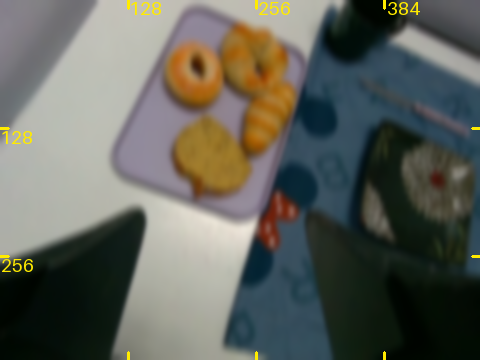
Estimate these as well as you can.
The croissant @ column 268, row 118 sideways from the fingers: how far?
0.051 metres right.
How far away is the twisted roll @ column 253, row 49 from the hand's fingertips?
0.360 metres.
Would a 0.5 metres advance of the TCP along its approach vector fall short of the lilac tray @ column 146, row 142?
No.
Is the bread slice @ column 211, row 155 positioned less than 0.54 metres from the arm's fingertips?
Yes.
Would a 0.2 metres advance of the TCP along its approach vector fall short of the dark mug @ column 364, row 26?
Yes.
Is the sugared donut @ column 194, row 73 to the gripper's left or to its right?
Left.
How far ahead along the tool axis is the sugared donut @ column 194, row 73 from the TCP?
0.323 metres.
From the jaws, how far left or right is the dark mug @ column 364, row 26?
0.203 metres right.
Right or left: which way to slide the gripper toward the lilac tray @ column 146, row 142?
Left.
